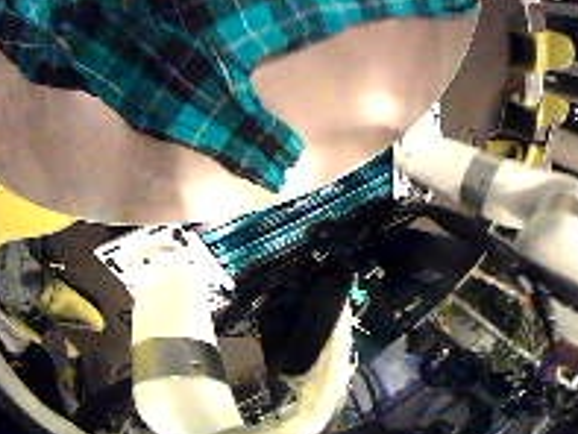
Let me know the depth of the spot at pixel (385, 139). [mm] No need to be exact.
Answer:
Roughly 240 millimeters from the viewpoint.
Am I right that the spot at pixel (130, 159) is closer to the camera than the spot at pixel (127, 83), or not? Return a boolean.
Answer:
False
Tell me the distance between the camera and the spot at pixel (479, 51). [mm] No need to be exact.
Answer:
1102 millimeters.
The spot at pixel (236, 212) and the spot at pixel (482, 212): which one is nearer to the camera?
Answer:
The spot at pixel (236, 212) sits closer.
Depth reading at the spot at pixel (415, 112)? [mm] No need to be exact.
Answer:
Approximately 236 millimeters.
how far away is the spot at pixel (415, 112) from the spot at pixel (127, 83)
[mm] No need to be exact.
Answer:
About 308 millimeters, straight-line.
